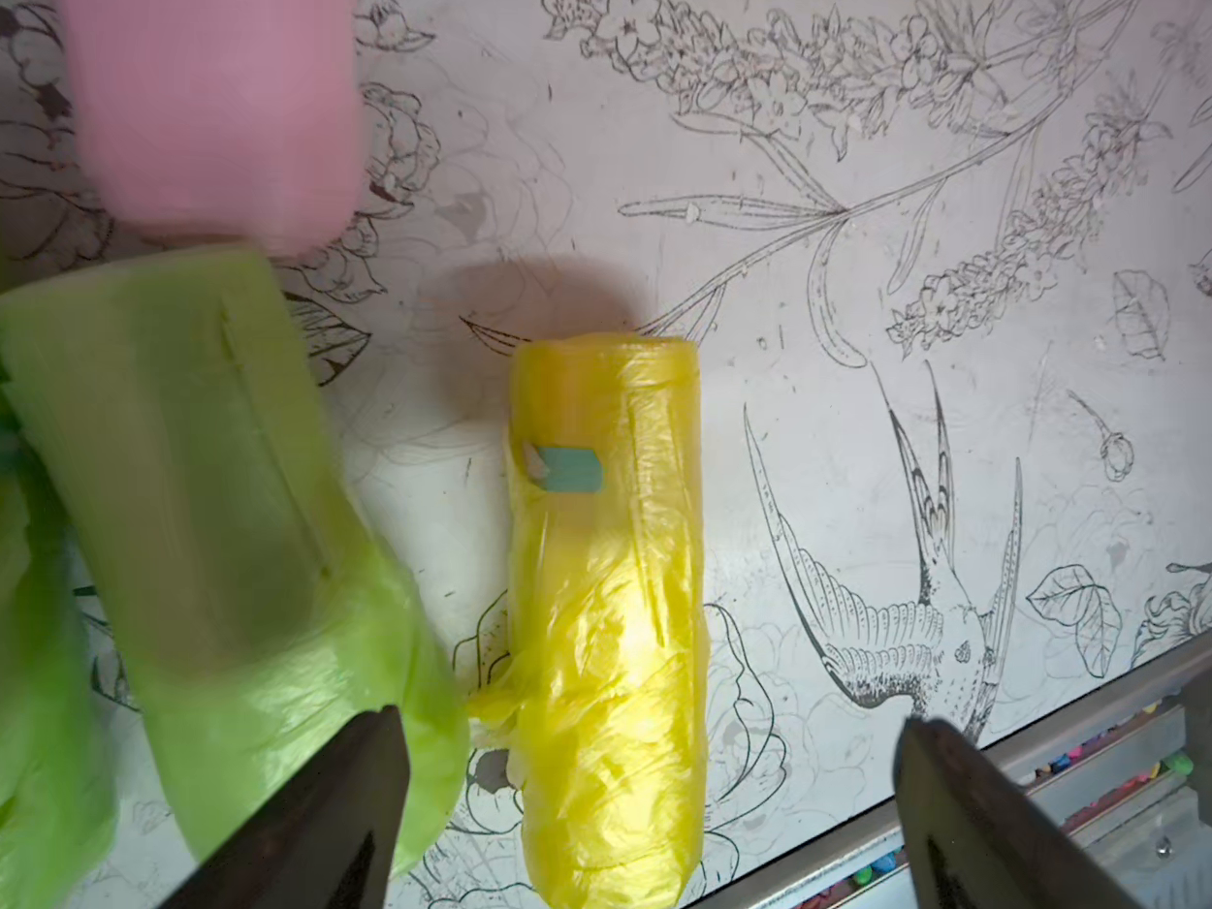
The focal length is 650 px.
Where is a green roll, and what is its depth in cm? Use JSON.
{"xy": [263, 607], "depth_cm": 12.9}
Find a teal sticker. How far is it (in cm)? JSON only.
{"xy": [573, 470], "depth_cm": 15.7}
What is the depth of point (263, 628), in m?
0.13
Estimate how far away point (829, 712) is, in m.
0.24
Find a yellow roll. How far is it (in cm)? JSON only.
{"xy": [592, 704], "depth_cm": 16.1}
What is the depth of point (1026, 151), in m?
0.26
